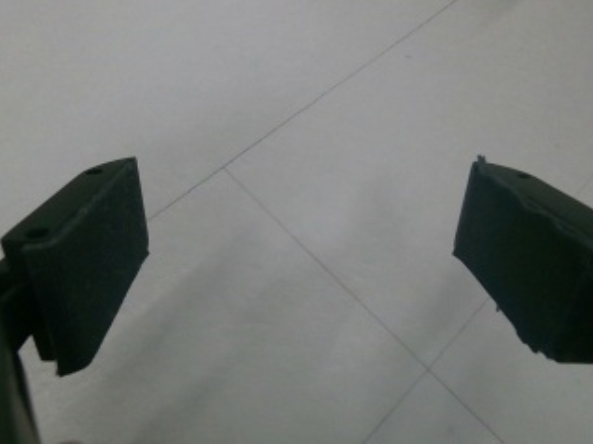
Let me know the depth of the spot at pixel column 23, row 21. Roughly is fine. about 7 inches
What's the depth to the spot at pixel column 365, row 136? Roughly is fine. about 6 inches
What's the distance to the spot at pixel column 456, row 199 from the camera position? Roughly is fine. about 6 inches
